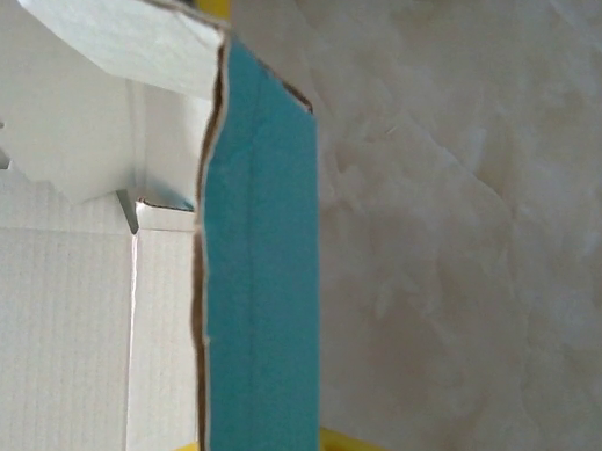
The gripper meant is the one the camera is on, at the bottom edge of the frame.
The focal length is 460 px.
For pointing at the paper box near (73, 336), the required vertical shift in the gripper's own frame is down.
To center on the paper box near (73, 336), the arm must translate left.
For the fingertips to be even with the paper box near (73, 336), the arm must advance 0.082 m.
